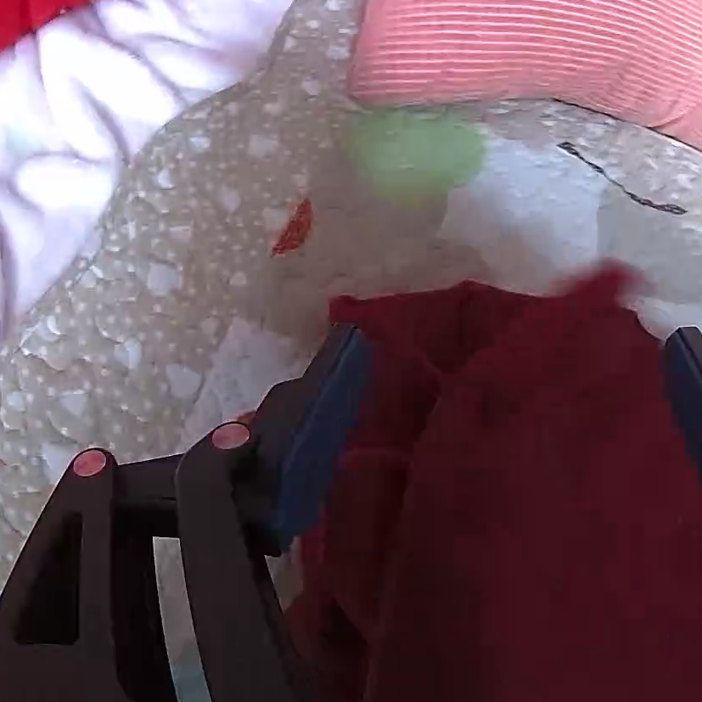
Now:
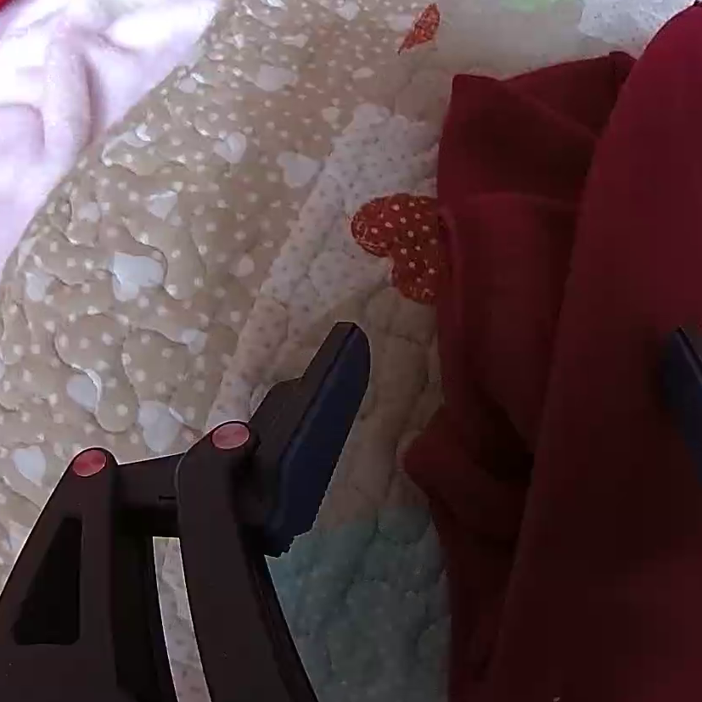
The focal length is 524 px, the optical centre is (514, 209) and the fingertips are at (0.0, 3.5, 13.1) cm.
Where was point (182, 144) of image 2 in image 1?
[87, 344]
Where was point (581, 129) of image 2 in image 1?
[431, 366]
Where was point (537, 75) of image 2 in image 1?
[393, 300]
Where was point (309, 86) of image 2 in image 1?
[192, 292]
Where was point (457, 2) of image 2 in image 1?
[330, 197]
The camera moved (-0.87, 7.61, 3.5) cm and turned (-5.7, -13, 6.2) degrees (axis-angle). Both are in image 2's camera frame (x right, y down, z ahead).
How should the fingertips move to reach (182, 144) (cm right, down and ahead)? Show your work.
Match in image 1: (87, 344)
Lens distortion: too large to triangulate
Estimated depth ≈ 15.8 cm
Right of the camera ≈ -11.8 cm
Down from the camera ≈ -2.3 cm
From the fingertips = (right, down, depth) - fingertips = (-11.8, -2.3, 15.8) - (0.0, 3.5, 13.1) = (-11.8, -5.8, 2.7) cm
Between the fingers? no
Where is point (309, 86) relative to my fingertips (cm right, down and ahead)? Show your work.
Match in image 1: (192, 292)
Lens distortion: too large to triangulate
Estimated depth ≈ 19.1 cm
Right of the camera ≈ -8.1 cm
Down from the camera ≈ -4.9 cm
From the fingertips = (right, down, depth) - fingertips = (-8.1, -4.9, 19.1) - (0.0, 3.5, 13.1) = (-8.1, -8.4, 6.0) cm
Between the fingers? no
